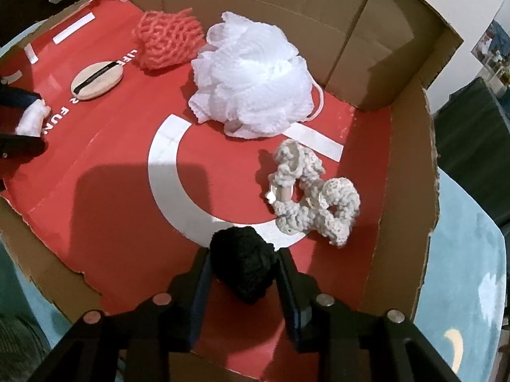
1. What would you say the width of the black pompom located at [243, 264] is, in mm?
37 millimetres or so.
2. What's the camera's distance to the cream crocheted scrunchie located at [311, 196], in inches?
5.7 inches or so.
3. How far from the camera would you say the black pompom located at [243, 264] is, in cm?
It's about 10.2 centimetres away.
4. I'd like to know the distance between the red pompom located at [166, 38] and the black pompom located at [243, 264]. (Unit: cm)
Straight line: 17.6 centimetres.
